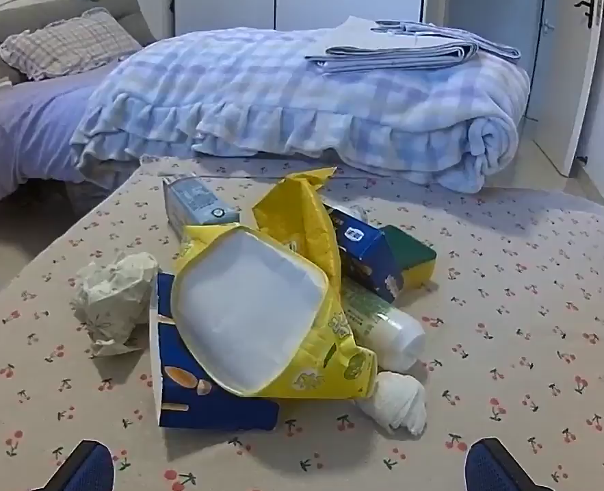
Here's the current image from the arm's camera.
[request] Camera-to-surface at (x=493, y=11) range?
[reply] around 3248 mm
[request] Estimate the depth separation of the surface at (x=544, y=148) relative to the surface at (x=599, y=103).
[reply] around 650 mm
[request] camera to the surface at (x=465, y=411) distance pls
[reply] around 235 mm
